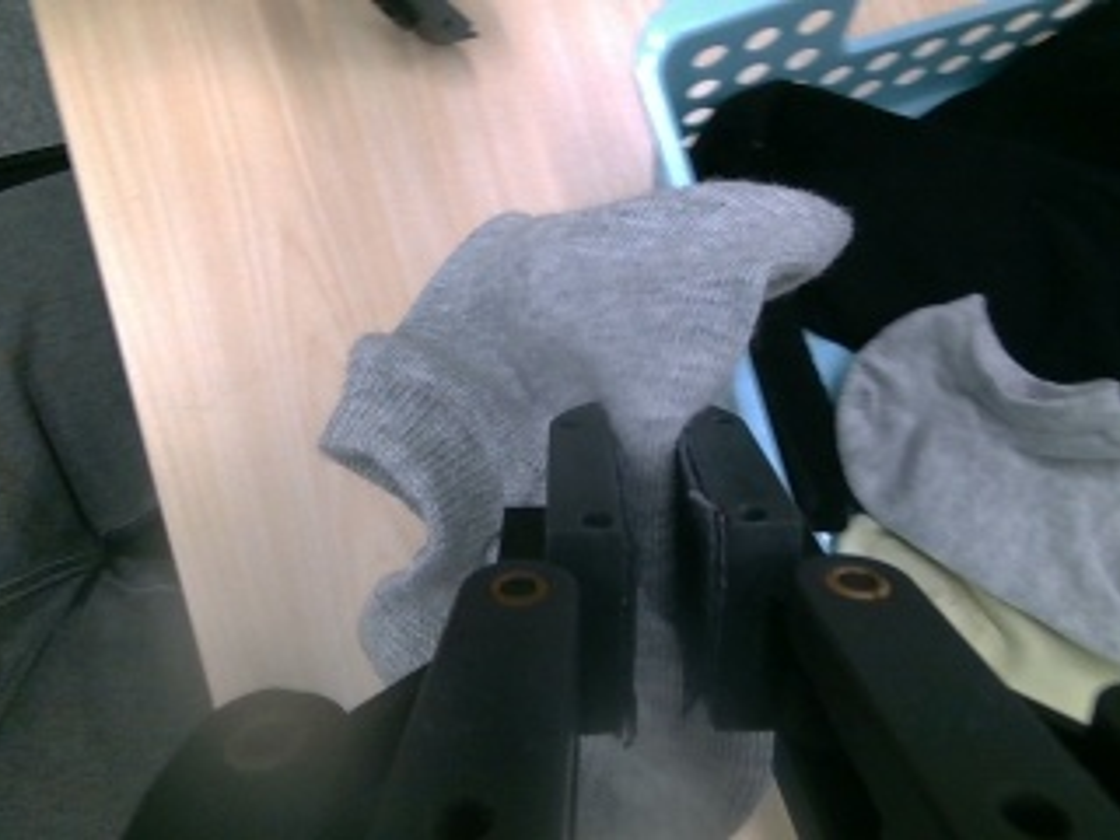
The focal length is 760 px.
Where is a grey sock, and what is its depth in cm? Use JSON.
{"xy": [1009, 467], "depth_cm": 24.5}
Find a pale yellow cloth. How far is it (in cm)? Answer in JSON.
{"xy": [1055, 673], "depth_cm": 24.2}
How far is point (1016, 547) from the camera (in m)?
0.241
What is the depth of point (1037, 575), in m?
0.240
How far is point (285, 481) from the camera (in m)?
0.269
